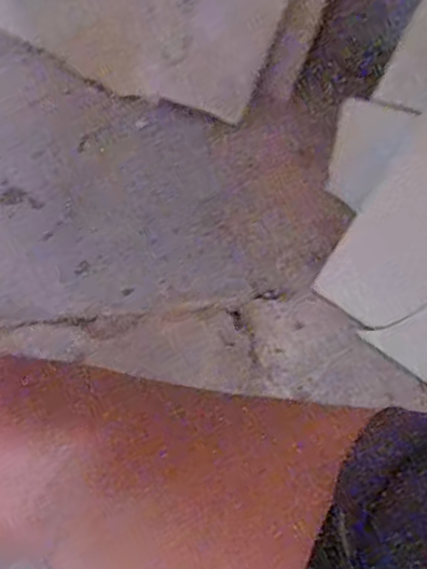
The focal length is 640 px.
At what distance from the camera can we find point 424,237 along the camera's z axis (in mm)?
640

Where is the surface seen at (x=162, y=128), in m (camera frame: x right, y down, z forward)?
(-0.062, -0.187, 0.767)

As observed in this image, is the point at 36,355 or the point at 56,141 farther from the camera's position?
the point at 56,141

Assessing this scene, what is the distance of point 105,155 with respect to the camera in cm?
74.9

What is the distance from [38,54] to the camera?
810 mm

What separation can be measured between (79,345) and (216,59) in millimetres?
367

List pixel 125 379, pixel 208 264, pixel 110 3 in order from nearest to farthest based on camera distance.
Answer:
pixel 125 379, pixel 208 264, pixel 110 3

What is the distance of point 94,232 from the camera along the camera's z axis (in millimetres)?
705

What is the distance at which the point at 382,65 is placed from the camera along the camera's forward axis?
2.183 feet

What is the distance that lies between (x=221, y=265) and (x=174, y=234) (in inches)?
2.59

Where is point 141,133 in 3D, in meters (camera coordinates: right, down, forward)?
(-0.087, -0.182, 0.766)

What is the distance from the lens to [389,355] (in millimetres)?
641

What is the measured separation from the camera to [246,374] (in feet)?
2.06

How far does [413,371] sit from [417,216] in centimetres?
15.4

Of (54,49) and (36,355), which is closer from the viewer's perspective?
(36,355)

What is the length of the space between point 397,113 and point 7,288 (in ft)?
1.46

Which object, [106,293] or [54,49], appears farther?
[54,49]

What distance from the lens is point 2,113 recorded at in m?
0.78

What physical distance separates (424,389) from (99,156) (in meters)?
0.44

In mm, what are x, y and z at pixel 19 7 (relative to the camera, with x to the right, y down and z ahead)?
(-249, -356, 814)

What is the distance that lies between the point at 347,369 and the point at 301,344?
51 mm

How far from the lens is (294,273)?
2.231 feet

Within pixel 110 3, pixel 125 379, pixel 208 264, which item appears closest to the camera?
pixel 125 379
